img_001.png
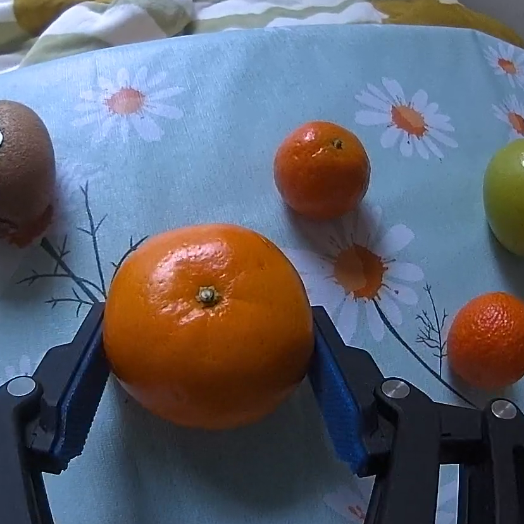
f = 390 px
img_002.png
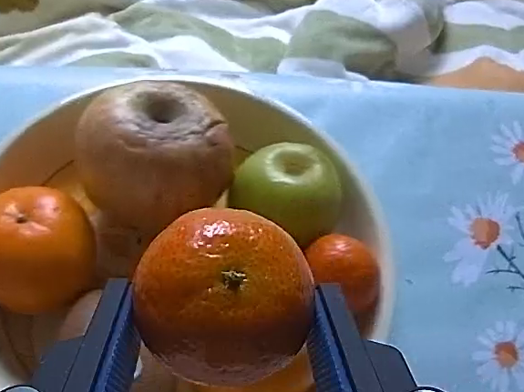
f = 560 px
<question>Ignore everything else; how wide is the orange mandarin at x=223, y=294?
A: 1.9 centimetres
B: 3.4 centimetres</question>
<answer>B: 3.4 centimetres</answer>
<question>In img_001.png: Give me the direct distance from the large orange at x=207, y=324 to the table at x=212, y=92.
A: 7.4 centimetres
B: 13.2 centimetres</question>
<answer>B: 13.2 centimetres</answer>
